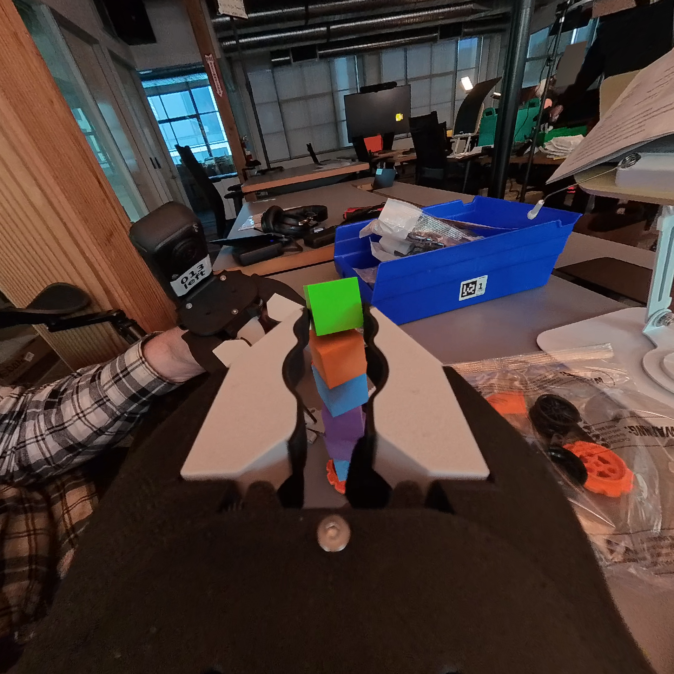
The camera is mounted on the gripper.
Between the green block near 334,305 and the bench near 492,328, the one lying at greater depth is the bench.
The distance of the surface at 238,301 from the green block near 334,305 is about 14 centimetres.
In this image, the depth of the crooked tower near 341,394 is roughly 17 centimetres.
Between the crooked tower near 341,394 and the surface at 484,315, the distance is 31 centimetres.
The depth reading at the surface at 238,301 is 25 centimetres.
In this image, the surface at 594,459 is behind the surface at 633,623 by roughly 5 centimetres.
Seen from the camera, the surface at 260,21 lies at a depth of 428 centimetres.
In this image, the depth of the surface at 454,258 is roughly 35 centimetres.
